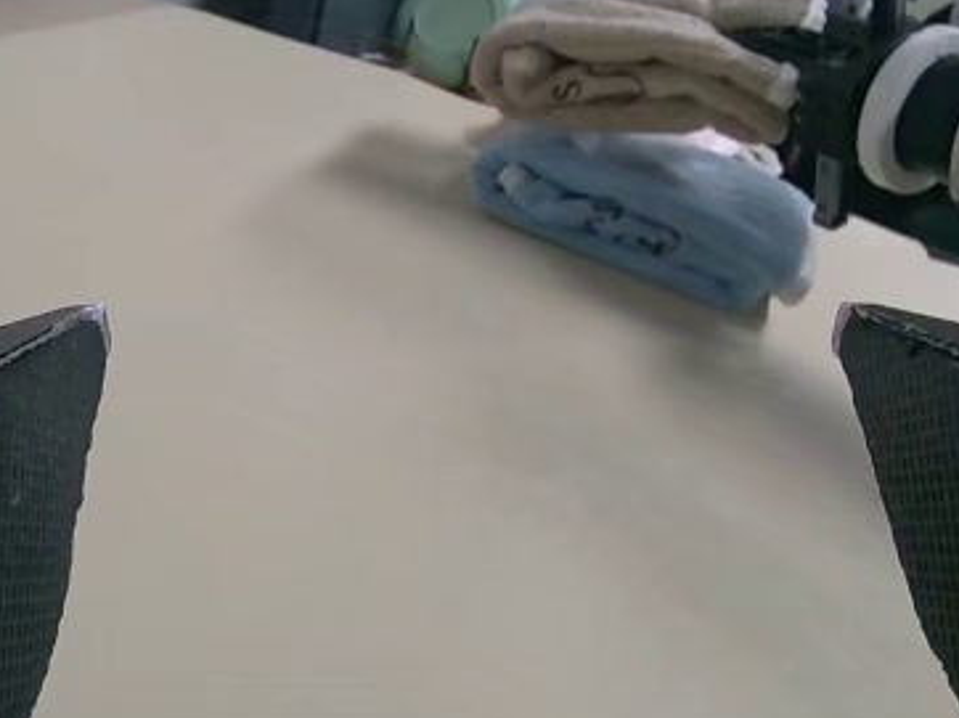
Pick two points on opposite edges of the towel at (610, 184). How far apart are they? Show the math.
Real size ≈ 16.2 cm
Opposite edges: (494, 137), (815, 268)
Size in pixels = √((815 - 494)² + (268 - 137)²) = 347 px
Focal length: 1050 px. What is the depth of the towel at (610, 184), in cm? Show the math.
Depth = focal length · real size / size in pixels = 1050 · 16.2 / 347 = 49.0 cm
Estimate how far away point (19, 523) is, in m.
0.080
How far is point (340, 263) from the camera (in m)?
0.419
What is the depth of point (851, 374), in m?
0.096
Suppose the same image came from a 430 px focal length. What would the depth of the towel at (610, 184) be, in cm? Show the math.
Depth = focal length · real size / size in pixels = 430 · 16.2 / 347 = 20.1 cm
